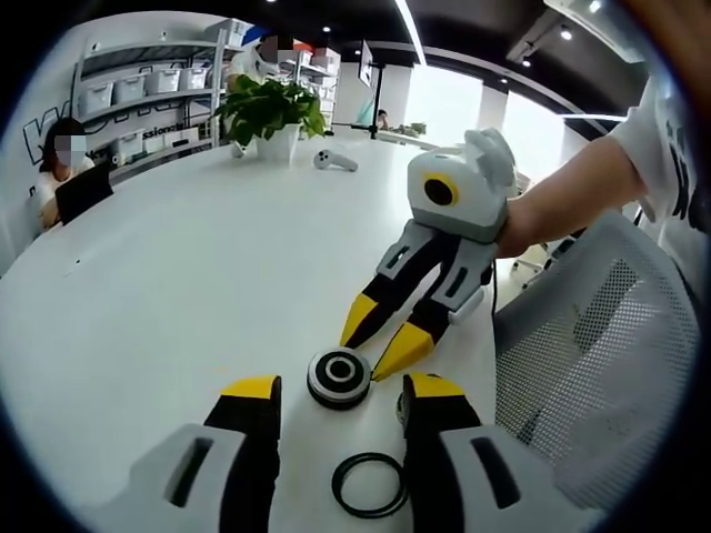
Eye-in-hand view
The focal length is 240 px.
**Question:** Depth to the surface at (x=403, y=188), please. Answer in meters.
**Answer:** 0.562 m

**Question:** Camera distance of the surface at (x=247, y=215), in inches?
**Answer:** 13.7 in

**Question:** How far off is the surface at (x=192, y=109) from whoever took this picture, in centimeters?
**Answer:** 170.1 cm

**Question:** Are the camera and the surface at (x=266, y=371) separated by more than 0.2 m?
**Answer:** no

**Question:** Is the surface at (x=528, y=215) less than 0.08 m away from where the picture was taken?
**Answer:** no

